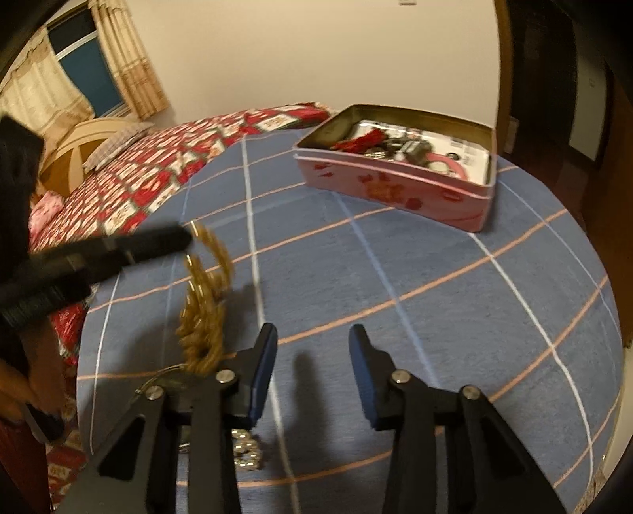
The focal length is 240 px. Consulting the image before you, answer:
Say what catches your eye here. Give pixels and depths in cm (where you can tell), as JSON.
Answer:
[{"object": "necklace", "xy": [206, 301]}, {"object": "open pink tin", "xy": [396, 186], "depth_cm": 18.8}, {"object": "red patterned bed", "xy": [158, 158]}, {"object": "blue checked tablecloth", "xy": [435, 301], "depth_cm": 14.4}]

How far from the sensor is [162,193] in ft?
1.18

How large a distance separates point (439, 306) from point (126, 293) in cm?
29.3

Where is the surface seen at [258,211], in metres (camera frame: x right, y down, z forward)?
(-0.052, -0.061, 0.245)

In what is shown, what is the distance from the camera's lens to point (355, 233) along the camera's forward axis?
0.647 feet

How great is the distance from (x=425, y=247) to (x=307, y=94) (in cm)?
159.7

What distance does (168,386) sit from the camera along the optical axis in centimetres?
13.6

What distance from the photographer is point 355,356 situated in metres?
0.10

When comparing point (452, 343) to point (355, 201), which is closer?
point (452, 343)

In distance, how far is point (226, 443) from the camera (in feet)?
0.17

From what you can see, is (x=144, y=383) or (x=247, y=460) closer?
(x=247, y=460)

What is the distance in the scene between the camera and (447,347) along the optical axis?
123 mm

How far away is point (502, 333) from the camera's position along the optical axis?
11.5 centimetres

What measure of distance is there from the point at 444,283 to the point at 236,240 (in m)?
0.18

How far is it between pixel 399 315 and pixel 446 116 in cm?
25.1

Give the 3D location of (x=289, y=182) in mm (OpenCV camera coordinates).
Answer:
(-22, -101, 268)

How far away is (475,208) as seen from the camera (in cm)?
15.1

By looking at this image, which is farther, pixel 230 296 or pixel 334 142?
pixel 334 142
